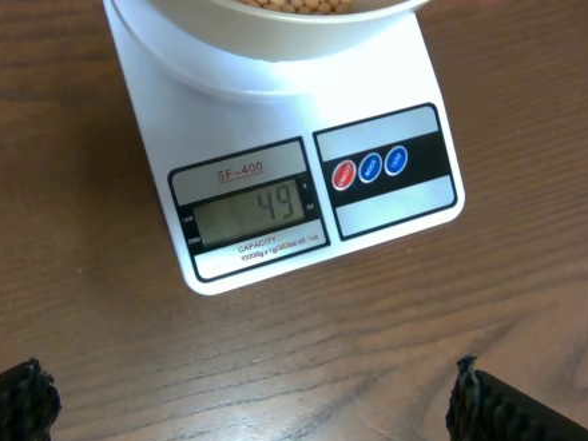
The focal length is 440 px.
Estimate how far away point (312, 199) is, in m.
0.212
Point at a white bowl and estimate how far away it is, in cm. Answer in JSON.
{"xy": [262, 34], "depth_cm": 14.1}
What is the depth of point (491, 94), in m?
0.248
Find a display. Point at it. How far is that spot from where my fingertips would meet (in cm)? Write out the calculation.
Where the fingertips would meet: pixel (251, 395), depth: about 9.5 cm
Display: pixel (266, 207), depth: about 20.9 cm
Forward = object depth - fingertip depth = 20.9 - 9.5 = 11.4 cm
Right of the fingertips: about 0.6 cm
Down from the fingertips: about -5.0 cm
Straight-line distance = sqrt(forward^2 + right^2 + down^2) = sqrt(11.4^2 + 0.6^2 + (-5.0)^2) = 12.5 cm
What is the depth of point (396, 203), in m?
0.219
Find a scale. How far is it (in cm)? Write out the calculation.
Location: (301, 147)
Opposite edges: (146, 151), (432, 68)
Apparent size = sqrt((432 - 146)^2 + (151 - 68)^2) = 298 px
Actual size: about 14.9 cm
Depth = focal length * actual size / apparent size = 440 * 14.9 / 298 = 22.0 cm
